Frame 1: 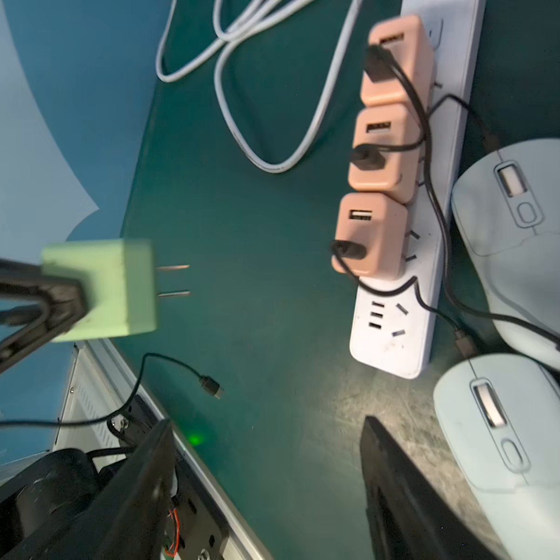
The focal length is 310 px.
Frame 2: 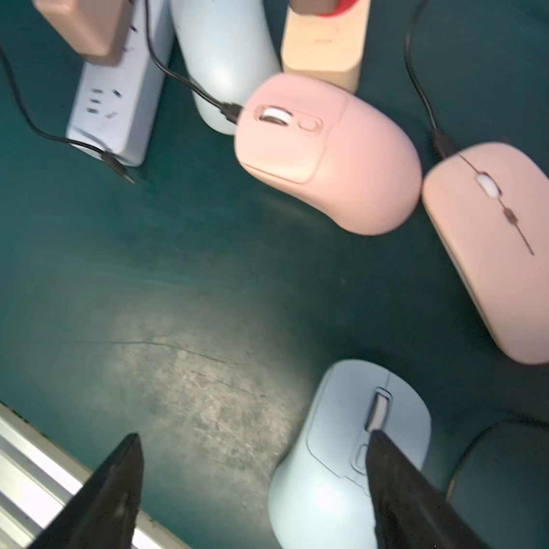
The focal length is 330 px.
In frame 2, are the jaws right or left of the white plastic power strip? right
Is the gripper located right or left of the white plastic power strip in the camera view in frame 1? left
